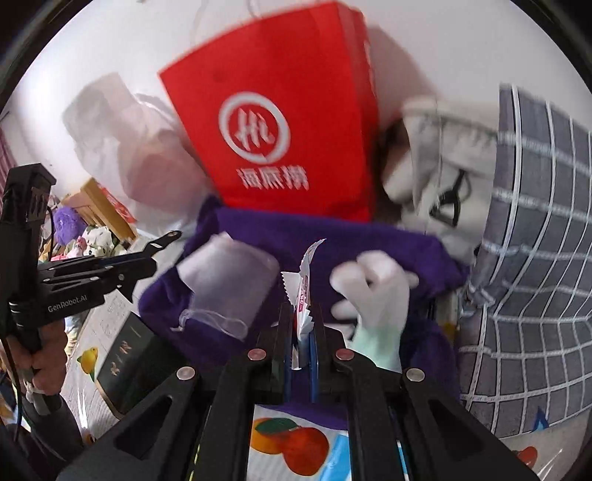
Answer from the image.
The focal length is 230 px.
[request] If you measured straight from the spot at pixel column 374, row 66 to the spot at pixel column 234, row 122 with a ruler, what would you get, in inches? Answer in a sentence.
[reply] The spot at pixel column 234, row 122 lies at a distance from the spot at pixel column 374, row 66 of about 7.4 in.
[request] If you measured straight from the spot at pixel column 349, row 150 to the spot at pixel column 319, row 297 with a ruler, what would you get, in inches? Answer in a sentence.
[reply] The spot at pixel column 319, row 297 lies at a distance from the spot at pixel column 349, row 150 of about 6.1 in.
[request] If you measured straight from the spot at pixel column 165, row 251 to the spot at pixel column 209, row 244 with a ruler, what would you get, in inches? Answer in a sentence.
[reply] The spot at pixel column 209, row 244 lies at a distance from the spot at pixel column 165, row 251 of about 6.7 in.
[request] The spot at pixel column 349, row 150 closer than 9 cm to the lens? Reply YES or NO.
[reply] NO
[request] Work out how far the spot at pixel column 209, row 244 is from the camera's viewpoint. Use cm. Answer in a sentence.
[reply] The depth of the spot at pixel column 209, row 244 is 26.7 cm.
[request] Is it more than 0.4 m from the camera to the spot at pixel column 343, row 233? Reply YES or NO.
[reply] NO
